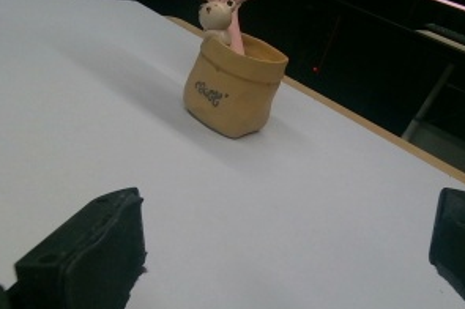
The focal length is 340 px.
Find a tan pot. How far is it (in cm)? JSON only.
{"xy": [234, 81], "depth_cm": 29.0}
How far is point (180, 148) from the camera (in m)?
0.28
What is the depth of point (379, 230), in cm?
27.4
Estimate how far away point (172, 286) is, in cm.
17.7
